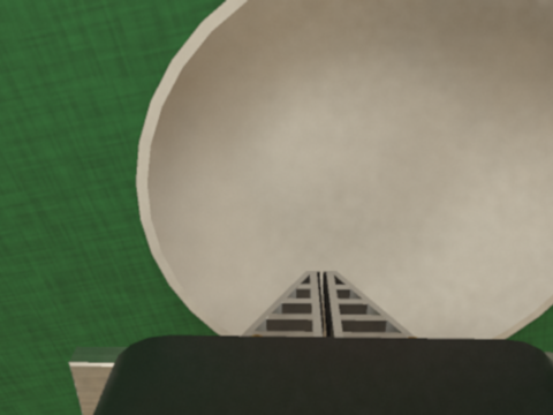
how far is it the spot at pixel (365,266) to the bowl at (387,158)
Measure in millimetres. Answer in JSON.
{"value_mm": 44}

I want to know how far the bowl at (387,158) is from the camera. Measure in millimetres. Answer in JSON.
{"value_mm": 173}

Quick sanity check: the spot at pixel (217,276) more than 420 mm out from the camera? Answer in JSON.
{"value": false}

Has the spot at pixel (365,266) got more than 100 mm of space between it and the camera? Answer in JSON.
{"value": true}

How far is the spot at pixel (388,14) from where the picture was taken, in millimetres? Answer in JSON.
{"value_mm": 143}

Is it the spot at pixel (84,203) or the spot at pixel (116,46) that's closer to the camera? Answer in JSON.
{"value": "spot at pixel (116,46)"}

What's the z-distance of the spot at pixel (228,185) from the camera, in millimetres? Answer in JSON.
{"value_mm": 172}

